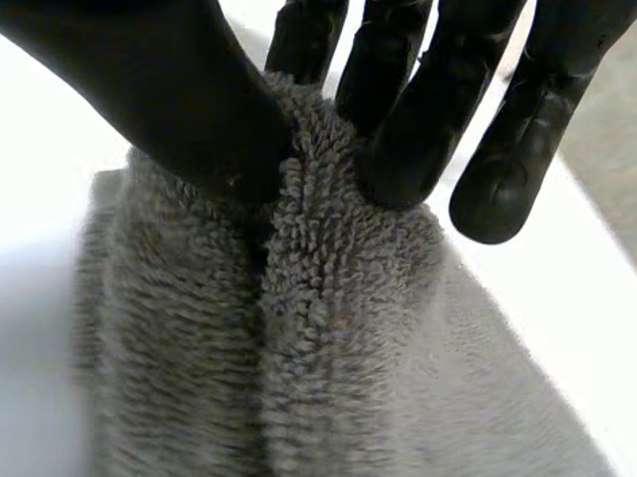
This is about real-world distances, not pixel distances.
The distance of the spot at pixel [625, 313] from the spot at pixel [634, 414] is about 15 centimeters.
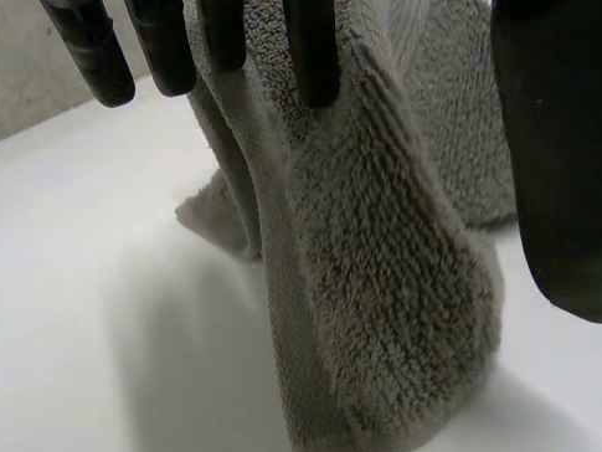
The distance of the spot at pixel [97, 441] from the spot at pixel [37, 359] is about 7 centimeters.
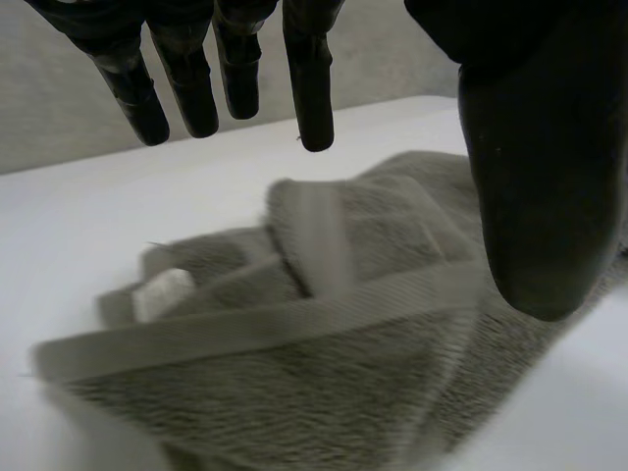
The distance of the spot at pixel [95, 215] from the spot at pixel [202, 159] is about 19 centimeters.
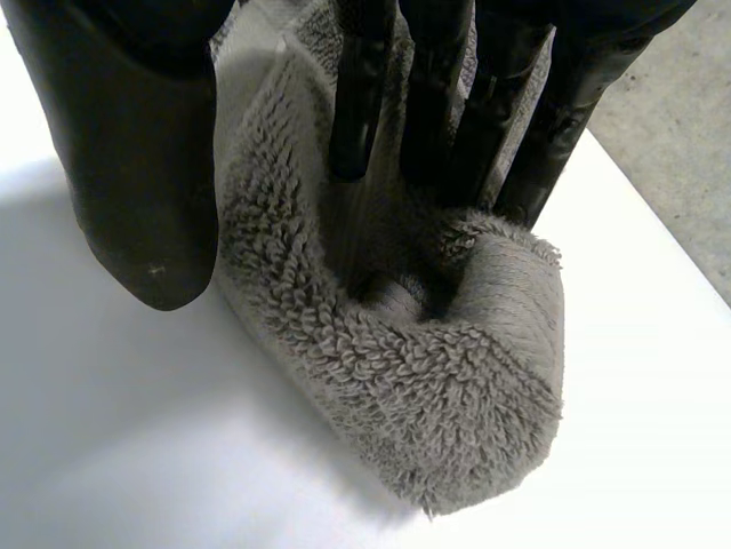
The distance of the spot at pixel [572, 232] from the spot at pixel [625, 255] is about 8 centimeters.
